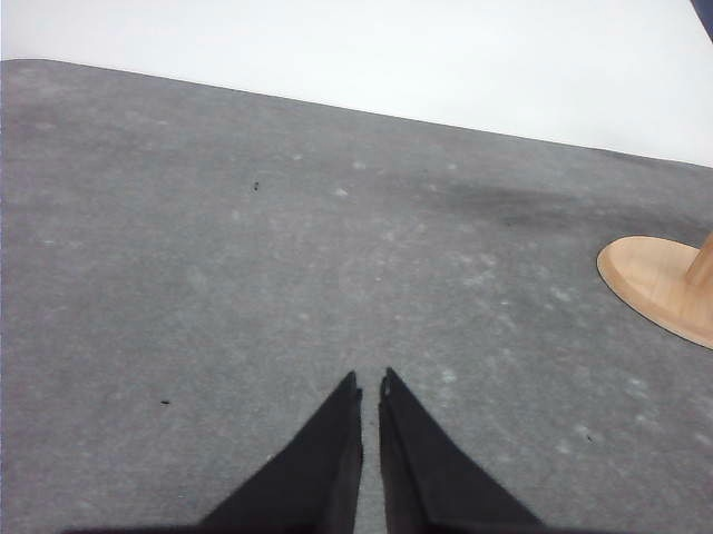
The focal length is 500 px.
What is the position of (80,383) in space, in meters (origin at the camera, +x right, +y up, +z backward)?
(-0.142, -0.057, -0.249)

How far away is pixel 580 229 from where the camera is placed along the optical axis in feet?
1.651

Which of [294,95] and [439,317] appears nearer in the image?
[439,317]

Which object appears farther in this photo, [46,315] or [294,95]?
[294,95]

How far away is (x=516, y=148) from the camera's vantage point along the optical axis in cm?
69.0

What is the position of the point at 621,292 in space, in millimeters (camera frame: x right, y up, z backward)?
(200, -21, -407)

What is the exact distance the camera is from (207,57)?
667 mm

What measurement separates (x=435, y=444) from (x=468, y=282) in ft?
1.008

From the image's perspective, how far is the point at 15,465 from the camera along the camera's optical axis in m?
0.209

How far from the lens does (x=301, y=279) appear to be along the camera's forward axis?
352 mm

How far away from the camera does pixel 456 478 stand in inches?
3.10

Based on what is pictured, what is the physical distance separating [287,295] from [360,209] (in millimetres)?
150

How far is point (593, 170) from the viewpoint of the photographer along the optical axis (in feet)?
2.181

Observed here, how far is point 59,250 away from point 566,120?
0.653 metres

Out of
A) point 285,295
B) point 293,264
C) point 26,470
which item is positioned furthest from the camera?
point 293,264

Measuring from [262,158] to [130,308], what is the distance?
0.837 ft

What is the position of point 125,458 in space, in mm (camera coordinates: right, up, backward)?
(-106, -84, -221)

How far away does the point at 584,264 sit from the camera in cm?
44.4

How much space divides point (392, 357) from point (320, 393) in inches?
2.11

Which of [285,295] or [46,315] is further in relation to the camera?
[285,295]

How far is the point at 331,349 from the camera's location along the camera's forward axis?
0.982 feet

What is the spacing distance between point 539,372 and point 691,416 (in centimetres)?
9.2

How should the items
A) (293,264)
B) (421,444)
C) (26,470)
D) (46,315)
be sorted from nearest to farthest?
(421,444) < (26,470) < (46,315) < (293,264)
